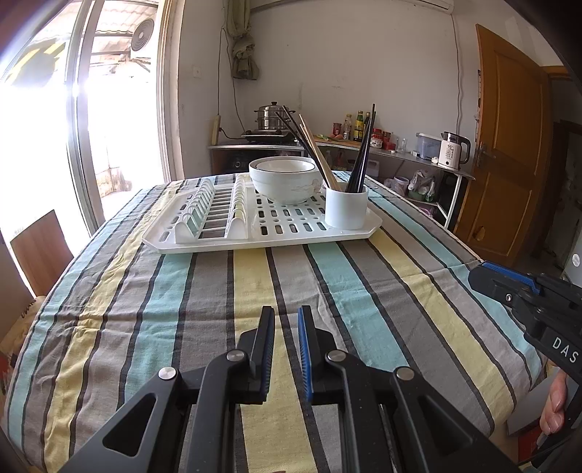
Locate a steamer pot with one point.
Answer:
(270, 116)

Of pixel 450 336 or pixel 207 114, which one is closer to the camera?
pixel 450 336

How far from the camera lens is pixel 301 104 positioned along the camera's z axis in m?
1.531

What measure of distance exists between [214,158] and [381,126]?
1.316m

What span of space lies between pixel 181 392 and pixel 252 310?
0.513 ft

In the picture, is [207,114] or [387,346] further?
[207,114]

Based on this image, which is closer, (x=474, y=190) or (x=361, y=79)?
(x=474, y=190)

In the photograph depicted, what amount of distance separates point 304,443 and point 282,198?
1.240 ft

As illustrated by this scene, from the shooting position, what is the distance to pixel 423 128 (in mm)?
1297

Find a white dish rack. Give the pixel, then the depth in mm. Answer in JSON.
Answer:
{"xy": [218, 242], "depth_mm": 306}

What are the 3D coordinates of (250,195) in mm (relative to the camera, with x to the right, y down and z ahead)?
(-84, -131, 480)

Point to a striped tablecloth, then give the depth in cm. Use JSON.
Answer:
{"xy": [328, 291], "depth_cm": 24.5}

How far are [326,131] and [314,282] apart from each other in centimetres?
169.8

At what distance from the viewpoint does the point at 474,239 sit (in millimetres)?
1274

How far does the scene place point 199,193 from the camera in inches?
16.05

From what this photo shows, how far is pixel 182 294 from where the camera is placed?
232 mm

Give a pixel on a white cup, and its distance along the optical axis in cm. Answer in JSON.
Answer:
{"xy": [345, 209], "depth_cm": 32.5}

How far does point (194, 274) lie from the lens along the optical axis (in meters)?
0.261

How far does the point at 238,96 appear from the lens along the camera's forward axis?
1.577 m

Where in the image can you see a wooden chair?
(40,243)

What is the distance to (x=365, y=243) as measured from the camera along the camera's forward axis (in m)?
0.331

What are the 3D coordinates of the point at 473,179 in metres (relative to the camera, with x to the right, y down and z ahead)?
(1.166, -0.476, 0.987)

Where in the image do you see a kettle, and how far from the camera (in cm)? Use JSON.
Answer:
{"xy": [452, 150], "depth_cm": 98.0}
